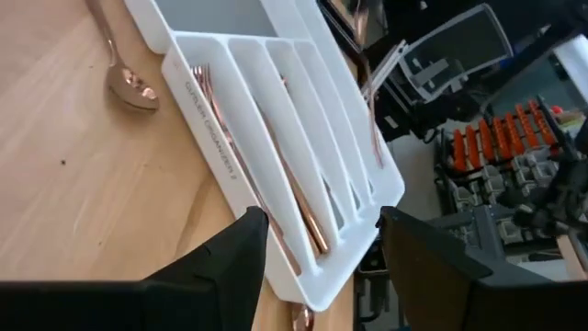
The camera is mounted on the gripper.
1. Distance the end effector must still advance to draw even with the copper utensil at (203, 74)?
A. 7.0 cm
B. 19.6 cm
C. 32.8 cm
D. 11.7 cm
B.
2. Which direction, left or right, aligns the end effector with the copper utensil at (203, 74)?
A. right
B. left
B.
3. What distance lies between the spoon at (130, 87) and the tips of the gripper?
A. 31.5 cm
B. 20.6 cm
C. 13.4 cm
B.
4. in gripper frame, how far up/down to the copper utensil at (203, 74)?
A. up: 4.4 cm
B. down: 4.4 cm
A.
